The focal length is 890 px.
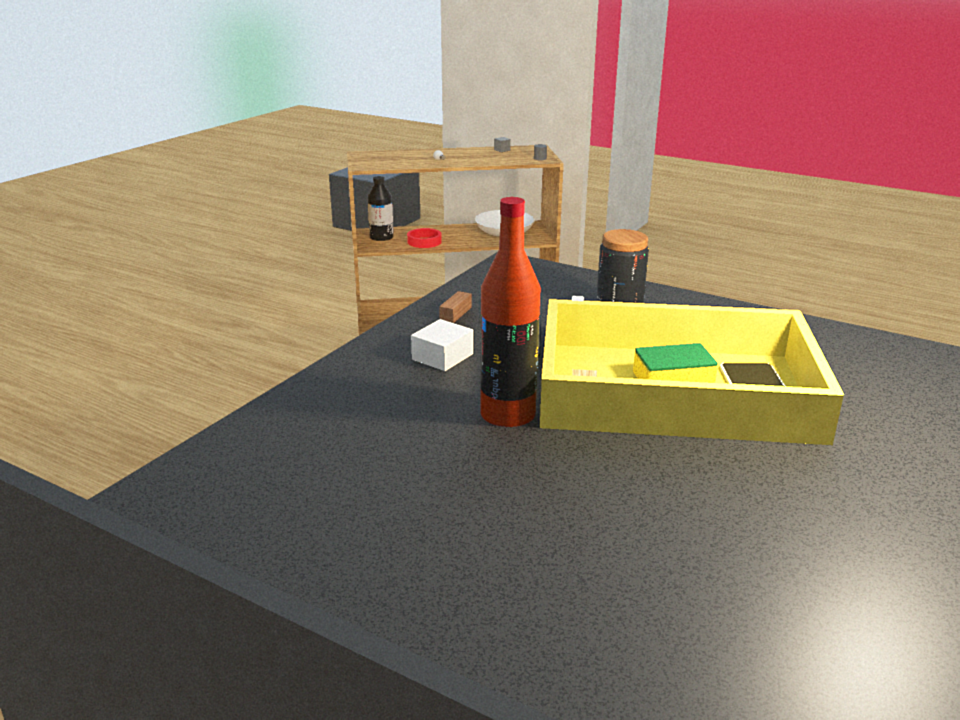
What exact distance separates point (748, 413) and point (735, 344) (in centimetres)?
24.8

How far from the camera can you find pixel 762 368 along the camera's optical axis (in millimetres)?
1316

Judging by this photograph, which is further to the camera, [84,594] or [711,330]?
[711,330]

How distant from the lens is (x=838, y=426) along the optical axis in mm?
1193

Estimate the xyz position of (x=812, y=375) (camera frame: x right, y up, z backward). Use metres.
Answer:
(0.454, -0.021, -1.213)

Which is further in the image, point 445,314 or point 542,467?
point 445,314

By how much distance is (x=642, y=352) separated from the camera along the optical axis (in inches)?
50.79

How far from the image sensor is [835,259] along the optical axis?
4136 millimetres

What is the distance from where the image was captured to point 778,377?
1.292 m

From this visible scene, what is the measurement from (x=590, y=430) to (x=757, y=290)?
2.850 meters

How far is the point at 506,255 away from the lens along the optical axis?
110.1 centimetres

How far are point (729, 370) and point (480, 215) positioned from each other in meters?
1.297

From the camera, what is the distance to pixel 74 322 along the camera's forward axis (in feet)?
11.455

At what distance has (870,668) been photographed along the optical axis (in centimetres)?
81.6

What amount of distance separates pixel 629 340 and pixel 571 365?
0.112 metres

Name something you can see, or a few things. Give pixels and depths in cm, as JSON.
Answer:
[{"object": "box", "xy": [442, 344], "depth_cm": 131.3}, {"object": "jar", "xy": [622, 267], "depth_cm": 143.9}]

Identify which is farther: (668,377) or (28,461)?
(28,461)

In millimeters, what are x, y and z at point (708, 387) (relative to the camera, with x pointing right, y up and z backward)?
(292, -35, -1133)
